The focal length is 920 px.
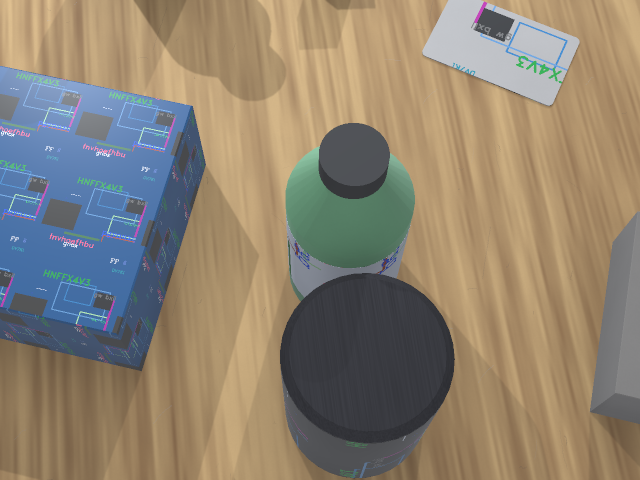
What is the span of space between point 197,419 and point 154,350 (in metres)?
0.045

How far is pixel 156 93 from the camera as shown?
0.561 meters

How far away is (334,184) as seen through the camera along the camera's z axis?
38.8cm

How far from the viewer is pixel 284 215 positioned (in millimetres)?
531

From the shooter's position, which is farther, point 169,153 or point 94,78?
point 94,78

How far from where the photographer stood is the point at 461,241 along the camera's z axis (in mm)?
526

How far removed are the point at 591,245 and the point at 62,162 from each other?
0.963 feet

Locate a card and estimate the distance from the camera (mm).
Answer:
(502, 48), 575 mm

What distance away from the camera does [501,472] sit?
478 mm

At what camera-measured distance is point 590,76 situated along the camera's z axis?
569 mm

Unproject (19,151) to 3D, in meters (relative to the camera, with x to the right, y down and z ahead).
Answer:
(-0.152, -0.045, 0.468)

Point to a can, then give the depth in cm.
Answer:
(364,372), 38.4 cm

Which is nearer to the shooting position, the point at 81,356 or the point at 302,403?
the point at 302,403

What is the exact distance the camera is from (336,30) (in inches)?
22.82

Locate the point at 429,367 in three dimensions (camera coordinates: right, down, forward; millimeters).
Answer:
(46, 53, 386)

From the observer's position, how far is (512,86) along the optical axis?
56.5cm

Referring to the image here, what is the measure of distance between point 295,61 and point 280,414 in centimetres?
21.9

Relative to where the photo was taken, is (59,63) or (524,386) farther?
(59,63)

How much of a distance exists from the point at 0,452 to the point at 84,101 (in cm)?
18.7
